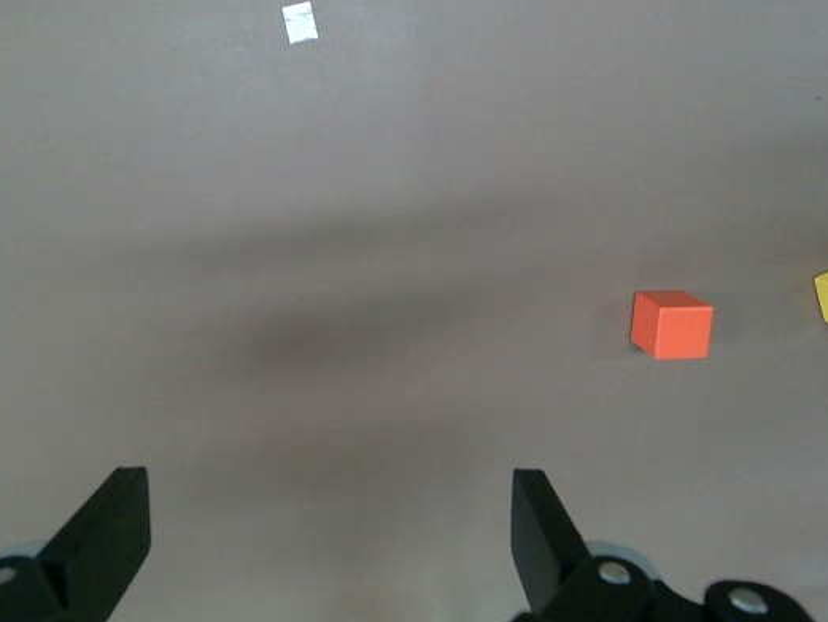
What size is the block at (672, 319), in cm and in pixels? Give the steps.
Physical span ≈ 6.4 cm
Edges: (672, 290), (672, 358)
Apparent span = 358 - 290 = 68 px
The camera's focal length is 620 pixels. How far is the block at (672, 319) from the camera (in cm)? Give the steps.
Distance = focal length · physical span / apparent span = 620 · 6.4 / 68 = 58.4 cm
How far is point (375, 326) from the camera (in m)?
0.573
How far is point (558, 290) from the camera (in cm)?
57.8
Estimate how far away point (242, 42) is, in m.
0.511
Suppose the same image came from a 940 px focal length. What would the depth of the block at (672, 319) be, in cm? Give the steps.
Distance = focal length · physical span / apparent span = 940 · 6.4 / 68 = 88.5 cm
